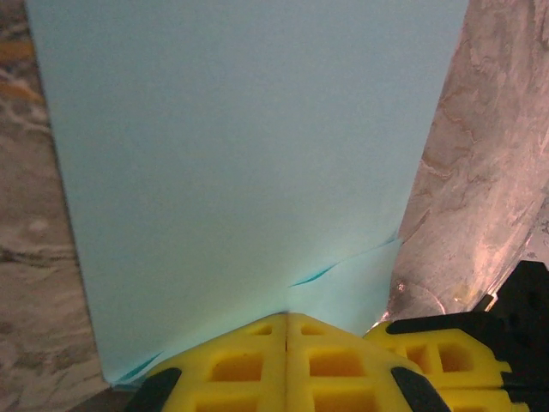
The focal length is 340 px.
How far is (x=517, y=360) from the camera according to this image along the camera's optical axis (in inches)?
4.26

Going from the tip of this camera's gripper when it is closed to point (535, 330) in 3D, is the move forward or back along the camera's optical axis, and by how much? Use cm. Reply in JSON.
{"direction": "forward", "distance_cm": 2.4}

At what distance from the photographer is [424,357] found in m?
0.119

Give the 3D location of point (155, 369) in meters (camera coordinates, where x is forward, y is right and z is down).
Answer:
(0.064, -0.024, 0.031)

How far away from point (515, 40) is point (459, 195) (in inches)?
2.75

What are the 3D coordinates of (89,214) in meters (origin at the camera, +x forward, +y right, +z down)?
(0.045, -0.026, 0.001)

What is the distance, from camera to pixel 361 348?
70mm

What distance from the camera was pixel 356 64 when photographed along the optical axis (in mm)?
70

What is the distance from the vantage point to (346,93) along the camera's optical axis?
7.2 centimetres

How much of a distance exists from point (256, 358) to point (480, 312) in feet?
0.315

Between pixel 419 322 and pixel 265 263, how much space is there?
82 mm

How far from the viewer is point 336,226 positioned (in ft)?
0.301

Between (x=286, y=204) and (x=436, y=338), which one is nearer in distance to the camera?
(x=286, y=204)

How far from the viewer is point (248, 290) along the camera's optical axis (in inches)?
2.99

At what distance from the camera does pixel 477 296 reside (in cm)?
38.6

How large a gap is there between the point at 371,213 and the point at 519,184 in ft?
0.816

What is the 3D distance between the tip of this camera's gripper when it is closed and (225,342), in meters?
0.024

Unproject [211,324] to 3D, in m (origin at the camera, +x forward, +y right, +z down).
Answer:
(0.072, -0.014, 0.025)

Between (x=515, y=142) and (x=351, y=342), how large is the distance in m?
0.203

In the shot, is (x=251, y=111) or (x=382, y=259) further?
(x=382, y=259)

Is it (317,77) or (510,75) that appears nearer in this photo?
(317,77)

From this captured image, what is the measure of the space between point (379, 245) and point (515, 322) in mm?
64

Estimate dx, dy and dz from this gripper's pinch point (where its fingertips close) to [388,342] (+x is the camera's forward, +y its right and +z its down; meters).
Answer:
(0.031, 0.039, 0.015)

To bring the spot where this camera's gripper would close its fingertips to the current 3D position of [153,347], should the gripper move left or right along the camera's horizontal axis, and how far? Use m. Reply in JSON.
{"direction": "left", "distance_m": 0.025}

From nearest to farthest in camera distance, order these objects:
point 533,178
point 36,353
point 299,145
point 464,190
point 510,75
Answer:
point 36,353
point 299,145
point 510,75
point 464,190
point 533,178

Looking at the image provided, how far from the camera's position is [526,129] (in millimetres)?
216

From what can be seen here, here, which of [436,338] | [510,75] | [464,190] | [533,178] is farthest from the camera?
[533,178]
